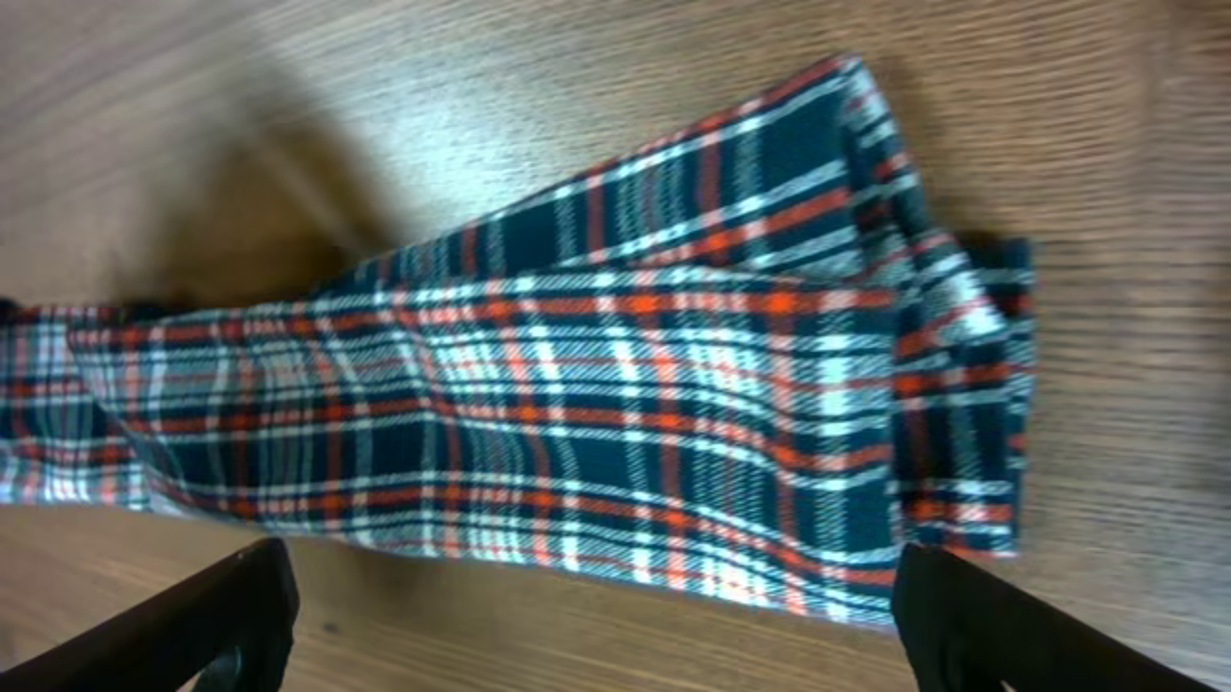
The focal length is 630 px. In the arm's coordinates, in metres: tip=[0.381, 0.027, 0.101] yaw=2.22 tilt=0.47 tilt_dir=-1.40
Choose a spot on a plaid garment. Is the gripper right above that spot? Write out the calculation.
Plaid garment: pixel (674, 385)
Where the gripper would land: (730, 418)
Gap right in the picture ~ -0.017 m
Gap up in the picture ~ 0.005 m
Picture right, in the arm's axes = (cos(yaw), sin(yaw)) = (cos(2.22), sin(2.22)) = (-0.605, 0.797)
Picture up, in the arm's axes = (-sin(yaw), cos(yaw)) = (-0.797, -0.605)
Move = gap right * picture right + gap up * picture up = -0.017 * (-0.605, 0.797) + 0.005 * (-0.797, -0.605) = (0.006, -0.017) m
Target = tip + move = (0.381, 0.027) + (0.006, -0.017) = (0.387, 0.010) m
Distance to move = sqrt(0.006**2 + (-0.017)**2) = 0.018 m
Lined up (within 0.02 m)? 0.018 < 0.02, so yes
